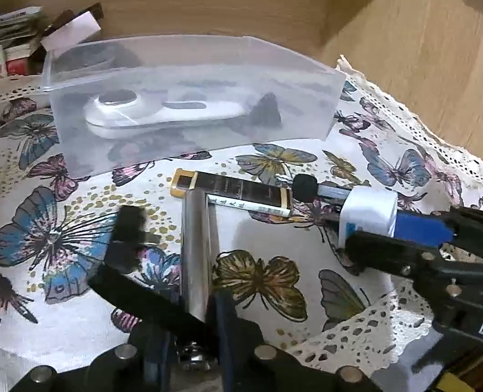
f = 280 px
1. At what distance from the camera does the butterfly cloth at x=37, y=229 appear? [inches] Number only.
5.2
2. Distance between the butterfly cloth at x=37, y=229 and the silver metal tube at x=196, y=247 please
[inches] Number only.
3.8
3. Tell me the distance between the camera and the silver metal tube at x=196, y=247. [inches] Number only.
5.4
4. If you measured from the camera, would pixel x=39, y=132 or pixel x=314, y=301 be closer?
pixel x=314, y=301
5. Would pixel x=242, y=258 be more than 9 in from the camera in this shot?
No
